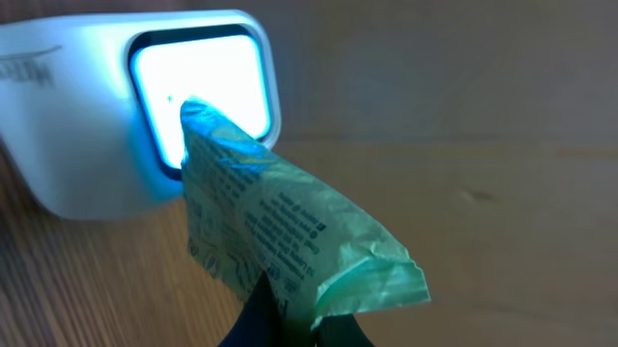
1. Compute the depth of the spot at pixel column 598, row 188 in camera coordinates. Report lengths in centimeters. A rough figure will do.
about 20 centimeters
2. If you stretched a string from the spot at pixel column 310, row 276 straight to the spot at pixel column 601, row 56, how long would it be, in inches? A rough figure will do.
about 9 inches
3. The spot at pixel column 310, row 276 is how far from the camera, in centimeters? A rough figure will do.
about 7 centimeters
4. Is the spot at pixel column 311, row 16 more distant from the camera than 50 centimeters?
no
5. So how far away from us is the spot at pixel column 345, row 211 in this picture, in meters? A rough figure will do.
about 0.08 meters
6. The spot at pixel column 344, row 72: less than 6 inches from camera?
no
